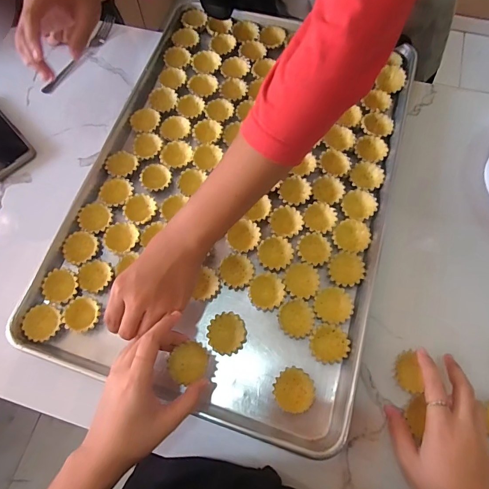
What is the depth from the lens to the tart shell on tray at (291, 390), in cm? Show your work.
Edges: (293, 366), (293, 414)
Actual span across the line of sight: about 5.4 cm
Apparent span = 414 - 366 = 48 px
Focal length: about 350 px
Depth = focal length * actual span / apparent span = 350 * 5.4 / 48 = 39.4 cm
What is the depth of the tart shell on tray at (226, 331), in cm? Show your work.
Edges: (228, 312), (228, 355)
Actual span across the line of sight: about 5.3 cm
Apparent span = 355 - 312 = 43 px
Depth = focal length * actual span / apparent span = 350 * 5.3 / 43 = 43.1 cm
